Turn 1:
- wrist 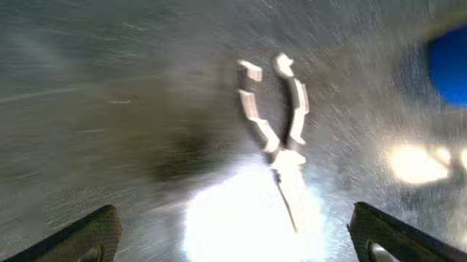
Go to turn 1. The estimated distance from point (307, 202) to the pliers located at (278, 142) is 6.5 cm.
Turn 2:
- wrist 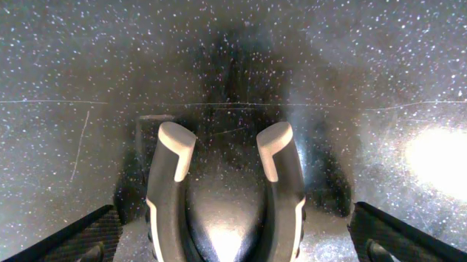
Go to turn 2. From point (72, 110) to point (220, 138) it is 5.4 cm.
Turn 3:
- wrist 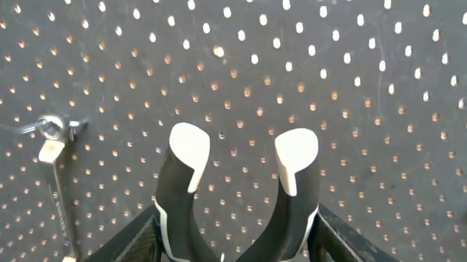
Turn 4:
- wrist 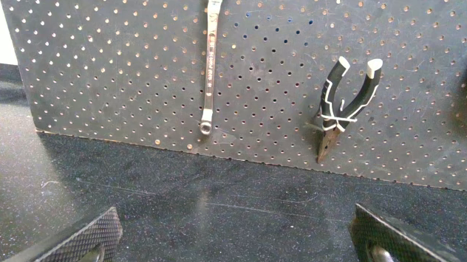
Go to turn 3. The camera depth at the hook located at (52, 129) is 20.2 cm.
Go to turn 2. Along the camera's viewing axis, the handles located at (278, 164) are 7.7 cm out.
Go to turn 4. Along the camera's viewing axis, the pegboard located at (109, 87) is 34.7 cm out.
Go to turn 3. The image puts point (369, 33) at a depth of 16.6 cm.
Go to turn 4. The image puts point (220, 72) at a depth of 32.3 cm.
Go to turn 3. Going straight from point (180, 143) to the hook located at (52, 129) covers 18.9 cm.
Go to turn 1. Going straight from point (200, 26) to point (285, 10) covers 8.6 cm.
